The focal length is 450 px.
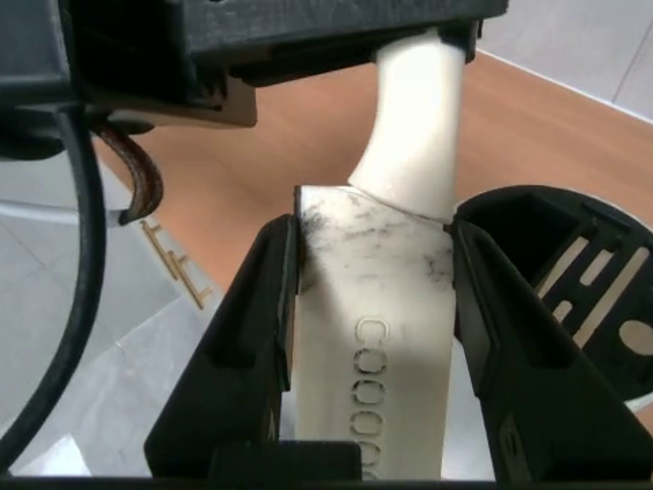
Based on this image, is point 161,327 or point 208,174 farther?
point 161,327

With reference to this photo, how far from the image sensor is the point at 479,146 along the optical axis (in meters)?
0.66

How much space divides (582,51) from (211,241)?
2.061 feet

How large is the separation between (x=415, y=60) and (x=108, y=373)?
1.47 meters

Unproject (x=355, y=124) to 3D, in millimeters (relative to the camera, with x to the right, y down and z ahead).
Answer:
(48, -197, 728)

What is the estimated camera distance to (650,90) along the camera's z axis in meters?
0.63

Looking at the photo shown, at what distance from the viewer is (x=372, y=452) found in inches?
4.65

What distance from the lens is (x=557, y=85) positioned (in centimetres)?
73.0

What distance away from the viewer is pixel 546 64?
0.73 m

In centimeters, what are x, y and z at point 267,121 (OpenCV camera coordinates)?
(-9.8, -20.5, 74.6)

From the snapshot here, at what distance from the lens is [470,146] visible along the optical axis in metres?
0.66

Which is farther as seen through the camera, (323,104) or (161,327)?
(161,327)

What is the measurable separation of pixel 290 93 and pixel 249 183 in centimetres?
23.8

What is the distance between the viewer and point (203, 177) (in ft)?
2.19

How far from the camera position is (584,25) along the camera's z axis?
0.65 m

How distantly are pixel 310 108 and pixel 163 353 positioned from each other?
0.94 metres

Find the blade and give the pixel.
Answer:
[370, 313]
